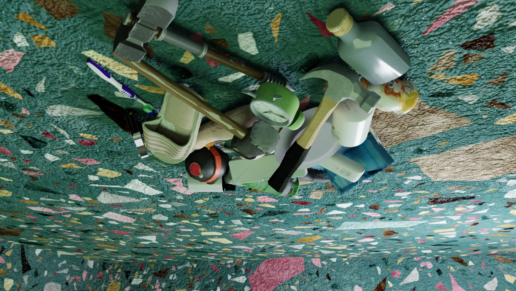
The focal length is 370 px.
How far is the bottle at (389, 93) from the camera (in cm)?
66.3
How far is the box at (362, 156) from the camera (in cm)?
95.6
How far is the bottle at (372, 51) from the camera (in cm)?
56.4
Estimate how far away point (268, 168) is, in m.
0.902
